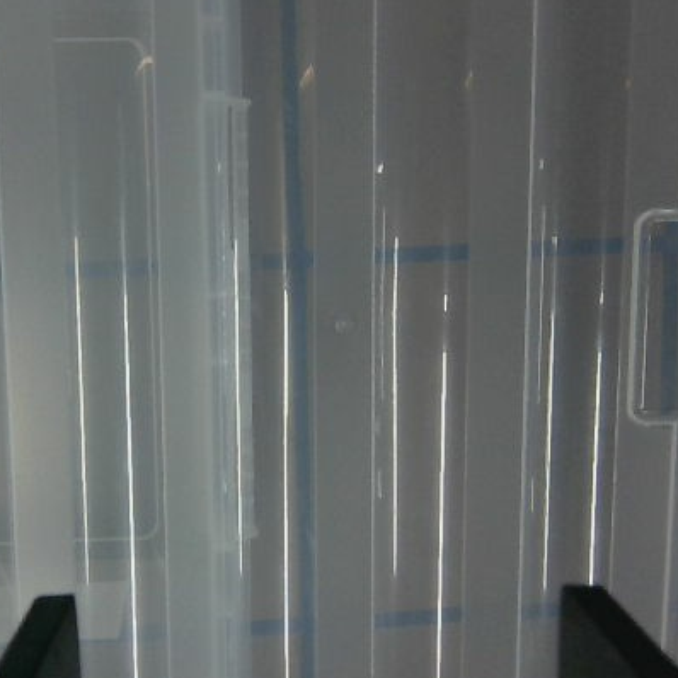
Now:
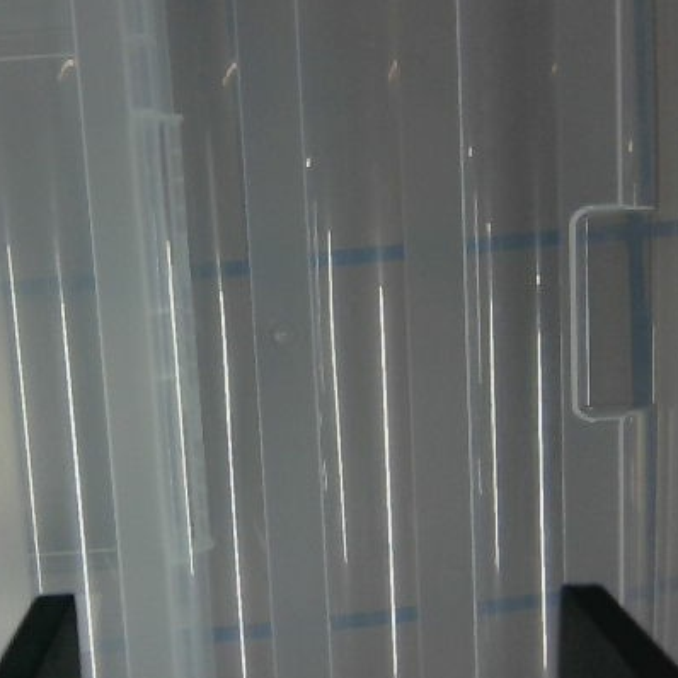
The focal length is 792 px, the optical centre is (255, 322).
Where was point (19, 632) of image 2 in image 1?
on the gripper
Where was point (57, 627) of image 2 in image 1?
on the gripper
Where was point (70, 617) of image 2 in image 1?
on the gripper
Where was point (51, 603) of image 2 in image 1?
on the gripper
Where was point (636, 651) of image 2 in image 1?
on the gripper
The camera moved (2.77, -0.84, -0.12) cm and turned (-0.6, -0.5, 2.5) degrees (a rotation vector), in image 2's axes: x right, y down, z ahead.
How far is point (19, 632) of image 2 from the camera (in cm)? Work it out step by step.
Match in image 1: it moves with the camera, so can't triangulate
Depth by eye: about 13.0 cm
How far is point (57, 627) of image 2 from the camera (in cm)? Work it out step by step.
Match in image 1: it moves with the camera, so can't triangulate
Depth by eye: about 13.2 cm
